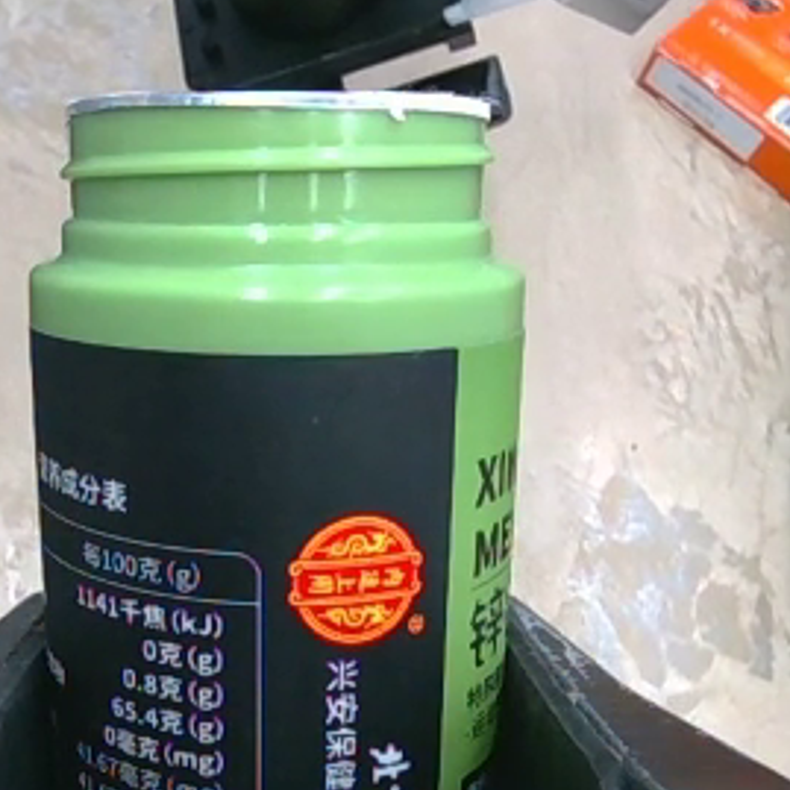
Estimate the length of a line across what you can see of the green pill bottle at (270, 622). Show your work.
Real span ≈ 4.5 cm
Edge pixels: (48, 622), (503, 622)
Span in the image = 503 - 48 = 455 px
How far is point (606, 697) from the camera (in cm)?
10.6
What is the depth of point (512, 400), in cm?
11.0
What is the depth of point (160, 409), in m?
0.10
